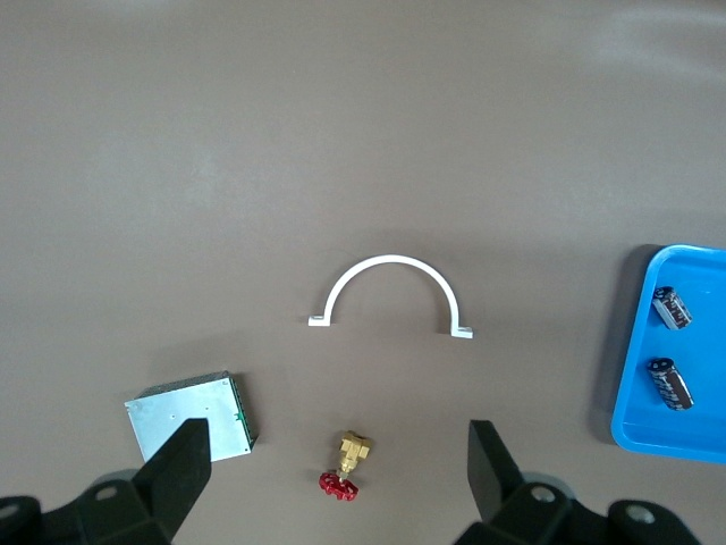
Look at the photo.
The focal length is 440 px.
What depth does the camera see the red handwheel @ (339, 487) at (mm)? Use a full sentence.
The red handwheel @ (339, 487) sits 542 mm from the camera.

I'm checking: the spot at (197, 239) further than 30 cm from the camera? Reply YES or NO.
YES

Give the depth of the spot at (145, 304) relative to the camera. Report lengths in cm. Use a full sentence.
The estimated depth of the spot at (145, 304) from the camera is 54.2 cm.

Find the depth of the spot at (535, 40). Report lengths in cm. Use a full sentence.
Measured from the camera, the spot at (535, 40) is 51.0 cm away.

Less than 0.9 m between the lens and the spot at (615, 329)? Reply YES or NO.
YES

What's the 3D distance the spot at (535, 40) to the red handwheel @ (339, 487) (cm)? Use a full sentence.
The segment joining the spot at (535, 40) and the red handwheel @ (339, 487) has a length of 58.6 cm.

